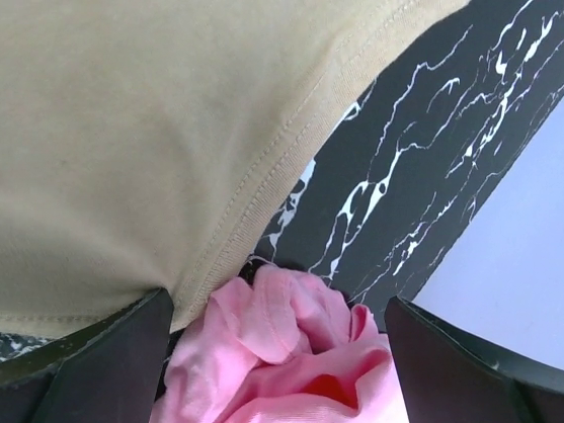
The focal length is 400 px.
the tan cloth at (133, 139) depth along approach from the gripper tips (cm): 1.7
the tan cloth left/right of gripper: left
